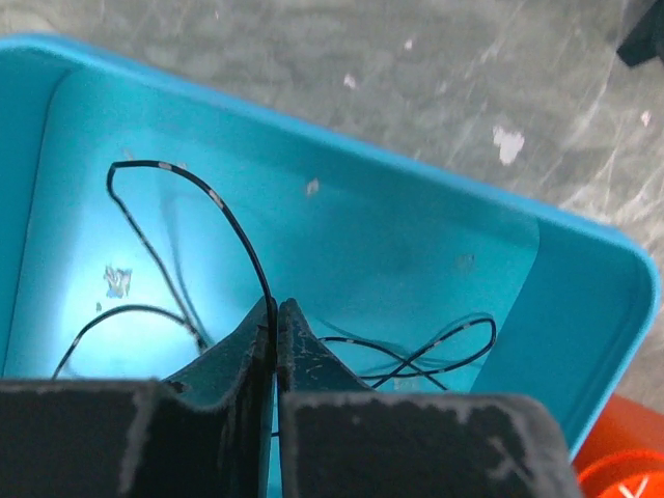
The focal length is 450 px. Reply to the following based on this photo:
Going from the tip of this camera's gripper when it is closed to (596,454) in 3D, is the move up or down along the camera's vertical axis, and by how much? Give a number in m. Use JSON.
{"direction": "down", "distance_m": 0.051}

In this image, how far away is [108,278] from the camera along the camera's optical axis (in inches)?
6.16

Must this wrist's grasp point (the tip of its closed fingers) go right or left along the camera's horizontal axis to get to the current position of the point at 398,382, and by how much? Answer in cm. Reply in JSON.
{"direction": "right", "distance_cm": 4.5}

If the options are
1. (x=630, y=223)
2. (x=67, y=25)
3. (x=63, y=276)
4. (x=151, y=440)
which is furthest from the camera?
(x=630, y=223)

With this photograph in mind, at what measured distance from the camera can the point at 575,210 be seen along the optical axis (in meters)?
0.181

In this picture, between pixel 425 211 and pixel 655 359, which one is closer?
pixel 425 211

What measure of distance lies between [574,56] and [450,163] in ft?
0.182

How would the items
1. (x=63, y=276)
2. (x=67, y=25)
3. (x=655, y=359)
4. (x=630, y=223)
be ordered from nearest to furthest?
1. (x=67, y=25)
2. (x=63, y=276)
3. (x=630, y=223)
4. (x=655, y=359)

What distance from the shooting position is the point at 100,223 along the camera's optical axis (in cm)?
15.0

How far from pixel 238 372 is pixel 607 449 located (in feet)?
0.462

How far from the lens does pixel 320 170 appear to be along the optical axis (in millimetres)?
157

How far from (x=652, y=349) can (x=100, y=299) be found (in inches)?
9.22

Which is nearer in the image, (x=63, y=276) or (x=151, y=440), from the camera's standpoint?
(x=151, y=440)

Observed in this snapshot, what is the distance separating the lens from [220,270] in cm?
16.3

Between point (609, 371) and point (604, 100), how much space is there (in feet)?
0.322

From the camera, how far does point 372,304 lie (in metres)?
0.176

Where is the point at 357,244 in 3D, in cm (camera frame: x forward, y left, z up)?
(16.8, -0.9, 0.2)

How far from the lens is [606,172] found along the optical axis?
0.586 ft

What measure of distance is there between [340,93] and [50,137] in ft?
0.320

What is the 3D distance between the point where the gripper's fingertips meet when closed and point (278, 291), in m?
0.021

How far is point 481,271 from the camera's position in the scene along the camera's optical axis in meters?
0.180

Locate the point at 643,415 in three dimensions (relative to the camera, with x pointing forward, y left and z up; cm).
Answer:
(20.0, -13.3, -7.1)

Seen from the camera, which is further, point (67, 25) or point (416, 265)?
point (416, 265)

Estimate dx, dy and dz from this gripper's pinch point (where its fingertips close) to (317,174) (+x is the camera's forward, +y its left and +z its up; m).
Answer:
(0.009, -0.013, 0.044)

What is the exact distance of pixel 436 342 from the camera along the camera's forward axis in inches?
7.31

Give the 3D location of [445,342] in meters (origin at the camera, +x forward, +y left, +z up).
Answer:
(0.186, -0.046, -0.038)
